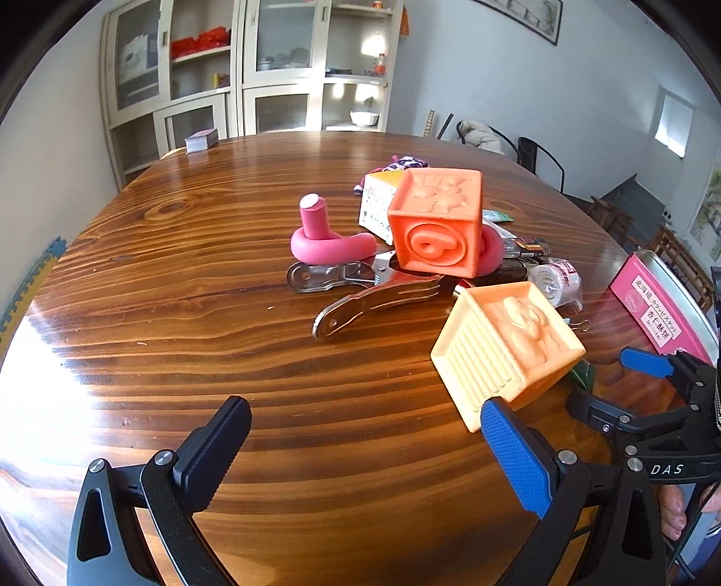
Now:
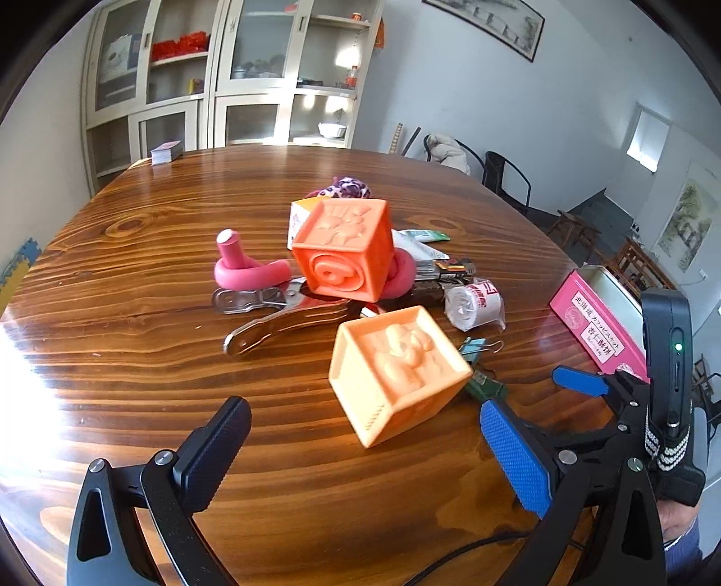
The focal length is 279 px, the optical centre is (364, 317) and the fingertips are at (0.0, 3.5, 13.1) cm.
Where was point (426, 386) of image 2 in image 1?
[549, 361]
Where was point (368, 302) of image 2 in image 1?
[464, 278]
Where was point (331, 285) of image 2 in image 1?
[426, 259]
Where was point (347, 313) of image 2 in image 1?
[439, 291]
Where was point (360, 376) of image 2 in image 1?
[482, 349]
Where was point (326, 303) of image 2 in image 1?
[420, 278]
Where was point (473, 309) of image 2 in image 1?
[559, 288]
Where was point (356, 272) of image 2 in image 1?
[458, 244]
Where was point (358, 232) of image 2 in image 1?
[460, 201]
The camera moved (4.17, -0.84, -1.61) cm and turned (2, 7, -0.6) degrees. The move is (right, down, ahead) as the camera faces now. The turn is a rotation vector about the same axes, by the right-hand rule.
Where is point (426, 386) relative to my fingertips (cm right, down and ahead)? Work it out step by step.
Same point in image 1: (549, 361)
Lens distortion: too large to triangulate
Depth ~ 12.7 cm
Right of the camera ~ 2.9 cm
Down from the camera ~ 3.3 cm
Offset = (right, down, depth) - fingertips = (2.9, 3.3, 12.7) - (0.0, 3.5, 13.1) = (2.9, -0.2, -0.4) cm
Between the fingers? maybe
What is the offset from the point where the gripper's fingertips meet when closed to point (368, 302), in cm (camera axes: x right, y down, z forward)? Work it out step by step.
Same point in image 1: (464, 278)
Lens distortion: small
With the camera's turn undone = (464, 278) rotated by (-2, -7, 0.6) degrees = (427, 290)
Shift in x = 427 - 368 = 59 px
Pixels from centre = 427 - 364 = 63 px
Depth = (focal length * move right - pixels from centre * move ahead) / shift = (279 * 4.17 - 63 * (-1.61)) / 59 = (1163.43 - (-101.43)) / 59 = 1264.86 / 59 = 21.4 cm
Right of the camera = (x - centre x) * depth / focal length = (368 - 364) * 21.4 / 279 = 0.3 cm
Down from the camera = (y - centre y) * depth / focal length = (302 - 317) * 21.4 / 279 = -1.2 cm
Offset = (right, down, depth) - fingertips = (0.3, -1.2, 21.4) - (0.0, 3.5, 13.1) = (0.3, -4.7, 8.3) cm
Between the fingers? no
